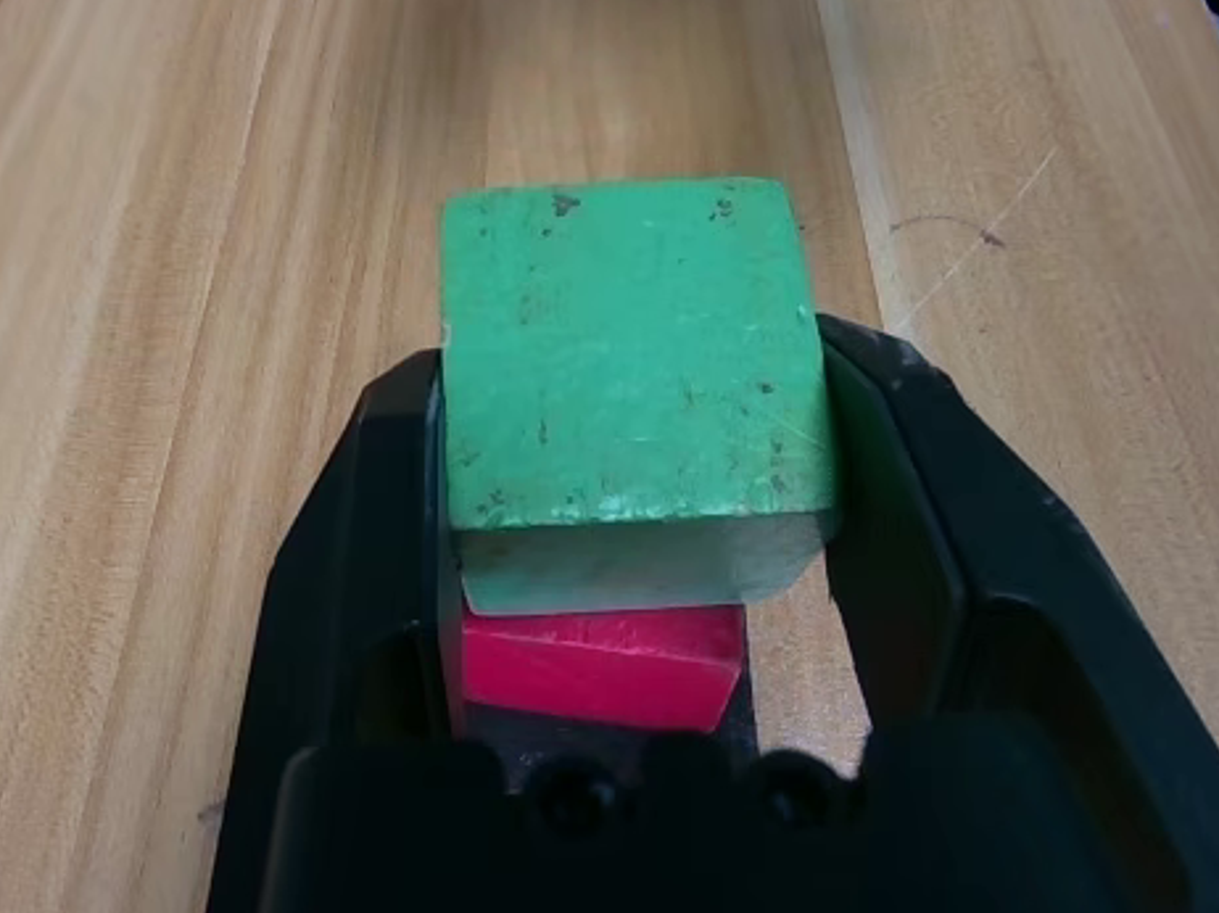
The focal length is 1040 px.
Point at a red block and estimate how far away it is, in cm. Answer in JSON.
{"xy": [650, 668], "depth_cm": 13.4}
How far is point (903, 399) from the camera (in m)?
0.102
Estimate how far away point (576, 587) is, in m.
0.124
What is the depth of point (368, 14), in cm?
26.1
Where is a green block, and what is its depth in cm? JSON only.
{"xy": [631, 352], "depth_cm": 11.6}
